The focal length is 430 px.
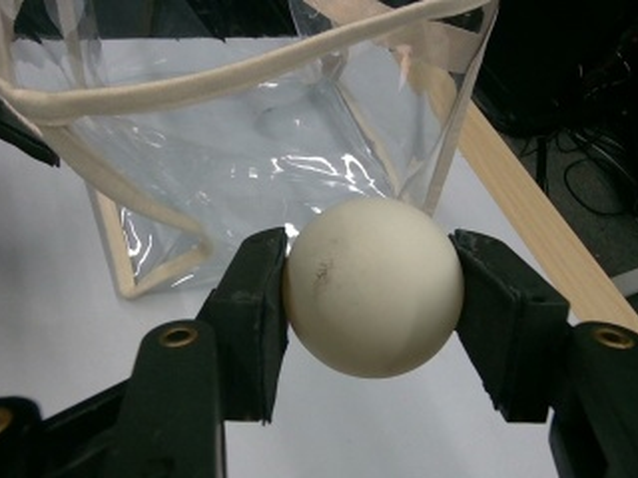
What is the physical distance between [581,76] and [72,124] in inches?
66.15

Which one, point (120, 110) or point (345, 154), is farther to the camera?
point (345, 154)

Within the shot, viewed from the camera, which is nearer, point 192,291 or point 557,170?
point 192,291

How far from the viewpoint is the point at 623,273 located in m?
1.255

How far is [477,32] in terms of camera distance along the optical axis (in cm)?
24.3

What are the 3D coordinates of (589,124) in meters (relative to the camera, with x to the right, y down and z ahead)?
(1.031, -0.438, 1.608)

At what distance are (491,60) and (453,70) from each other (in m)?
1.446

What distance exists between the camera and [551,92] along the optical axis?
1378 millimetres

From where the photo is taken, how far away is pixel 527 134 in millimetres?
1491

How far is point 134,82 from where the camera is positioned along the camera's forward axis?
1.278 feet

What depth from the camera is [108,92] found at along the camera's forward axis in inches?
5.37

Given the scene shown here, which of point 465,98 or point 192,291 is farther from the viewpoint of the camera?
point 192,291

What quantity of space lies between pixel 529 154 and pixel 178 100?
154.9 centimetres

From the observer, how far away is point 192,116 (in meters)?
0.386

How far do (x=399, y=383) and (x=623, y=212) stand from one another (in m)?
1.491

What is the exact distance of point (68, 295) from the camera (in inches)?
10.99

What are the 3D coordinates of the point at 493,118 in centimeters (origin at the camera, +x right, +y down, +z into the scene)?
(61.8, -42.7, 150.9)

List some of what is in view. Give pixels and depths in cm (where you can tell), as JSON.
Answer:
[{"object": "ball", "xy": [371, 289]}, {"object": "bag", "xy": [242, 150], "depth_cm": 37.9}]
